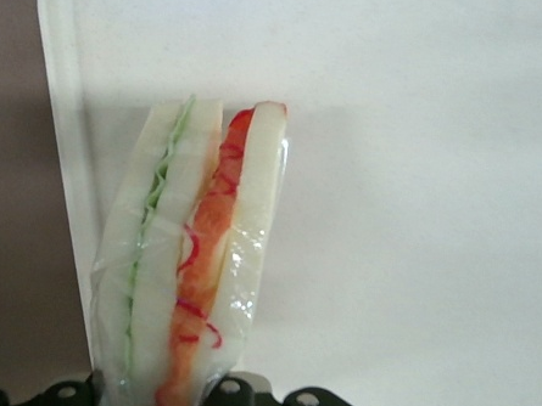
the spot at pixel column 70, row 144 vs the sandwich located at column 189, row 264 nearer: the sandwich located at column 189, row 264
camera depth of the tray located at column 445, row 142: 22.0 centimeters
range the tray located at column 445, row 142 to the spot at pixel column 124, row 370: 16.8 centimeters
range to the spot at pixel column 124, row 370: 11.9 centimeters
